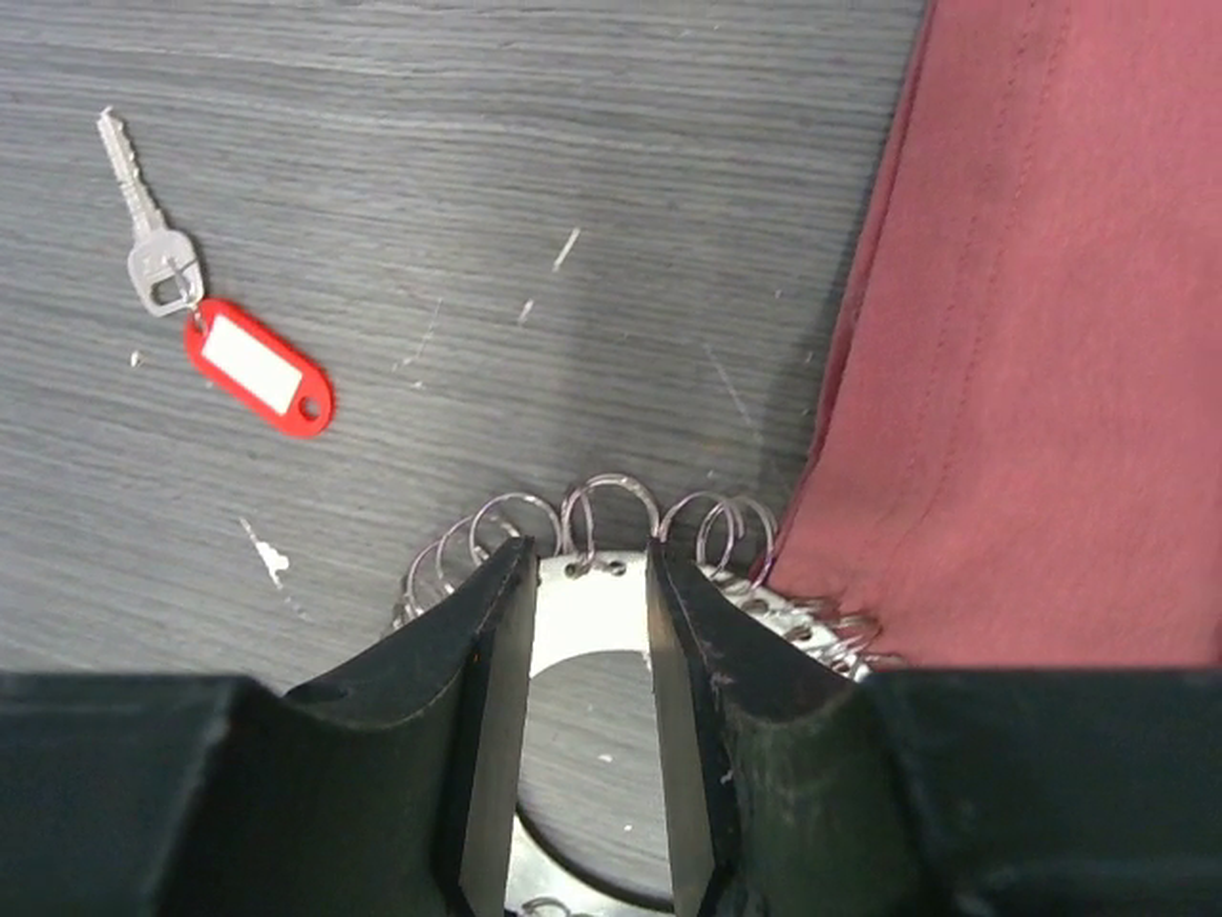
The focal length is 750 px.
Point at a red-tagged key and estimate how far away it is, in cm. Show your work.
Position in the image: (235, 352)
Edges: (191, 319), (329, 420)
Size in pixels = √((329 - 191)² + (420 - 319)²) = 171 px
Physical size ≈ 4.7 cm
Distance from the camera = focal length × physical size / size in pixels = 750 × 4.7 / 171 = 20.6 cm
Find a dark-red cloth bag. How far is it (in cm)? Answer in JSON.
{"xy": [1007, 497], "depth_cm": 13.8}
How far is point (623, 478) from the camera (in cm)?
18.1
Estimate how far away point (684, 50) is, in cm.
15.2
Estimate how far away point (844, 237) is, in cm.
15.3
